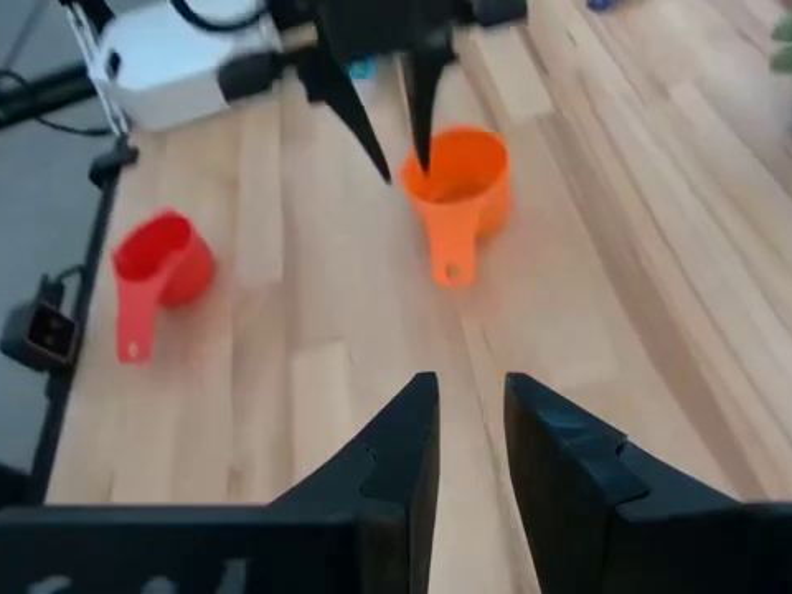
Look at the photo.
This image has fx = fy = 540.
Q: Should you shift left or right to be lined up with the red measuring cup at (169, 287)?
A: Left.
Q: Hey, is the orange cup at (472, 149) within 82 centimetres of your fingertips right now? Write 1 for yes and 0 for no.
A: 1
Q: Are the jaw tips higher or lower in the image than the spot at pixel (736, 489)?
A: Higher.
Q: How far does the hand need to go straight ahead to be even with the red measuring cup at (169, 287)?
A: 32.7 centimetres.
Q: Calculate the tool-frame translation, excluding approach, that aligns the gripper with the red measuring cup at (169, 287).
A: Left: 22.5 centimetres, down: 9.2 centimetres.
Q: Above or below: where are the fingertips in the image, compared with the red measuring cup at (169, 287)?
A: Below.
